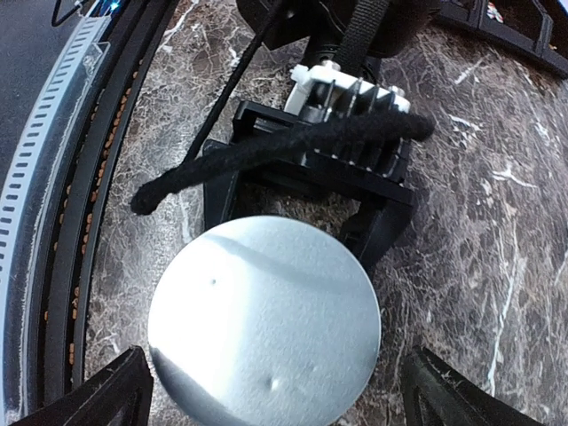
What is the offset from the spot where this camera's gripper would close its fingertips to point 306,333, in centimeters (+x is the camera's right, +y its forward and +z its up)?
(1.0, 0.6, 1.0)

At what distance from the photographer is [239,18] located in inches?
11.06

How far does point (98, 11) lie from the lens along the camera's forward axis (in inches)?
11.05

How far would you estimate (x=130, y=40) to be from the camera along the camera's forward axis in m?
0.265

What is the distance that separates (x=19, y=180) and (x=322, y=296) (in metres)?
0.282

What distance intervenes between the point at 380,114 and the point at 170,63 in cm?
25.4

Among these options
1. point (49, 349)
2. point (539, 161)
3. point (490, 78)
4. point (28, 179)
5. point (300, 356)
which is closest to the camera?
point (300, 356)

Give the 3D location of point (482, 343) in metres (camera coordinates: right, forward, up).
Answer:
(0.172, 0.197, -0.107)

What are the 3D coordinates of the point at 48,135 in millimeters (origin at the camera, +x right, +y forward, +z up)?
(-215, 226, 74)

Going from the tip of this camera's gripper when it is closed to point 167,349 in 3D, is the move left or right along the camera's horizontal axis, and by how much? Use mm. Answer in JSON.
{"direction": "left", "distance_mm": 38}

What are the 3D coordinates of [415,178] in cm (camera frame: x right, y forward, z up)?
(11.7, 23.5, 2.9)

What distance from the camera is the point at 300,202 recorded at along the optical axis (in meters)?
0.223

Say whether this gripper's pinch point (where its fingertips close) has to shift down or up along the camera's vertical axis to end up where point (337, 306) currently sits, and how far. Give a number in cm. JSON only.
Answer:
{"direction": "up", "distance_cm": 1.9}

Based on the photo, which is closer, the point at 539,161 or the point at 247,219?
the point at 247,219

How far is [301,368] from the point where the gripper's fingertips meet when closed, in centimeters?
0.9

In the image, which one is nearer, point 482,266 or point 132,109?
point 482,266

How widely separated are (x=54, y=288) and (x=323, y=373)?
214mm

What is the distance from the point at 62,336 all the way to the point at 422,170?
1.059 feet

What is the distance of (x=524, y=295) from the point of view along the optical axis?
21.0 centimetres

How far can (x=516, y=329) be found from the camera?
0.658 feet

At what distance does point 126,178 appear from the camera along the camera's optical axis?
22.1 centimetres

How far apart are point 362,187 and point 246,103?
0.246ft

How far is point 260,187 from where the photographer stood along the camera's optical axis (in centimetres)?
22.4

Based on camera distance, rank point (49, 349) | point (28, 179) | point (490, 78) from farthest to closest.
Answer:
point (490, 78) → point (28, 179) → point (49, 349)

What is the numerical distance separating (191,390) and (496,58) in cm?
47.5

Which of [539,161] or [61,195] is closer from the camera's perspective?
[61,195]

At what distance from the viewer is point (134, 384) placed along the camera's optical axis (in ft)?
0.264
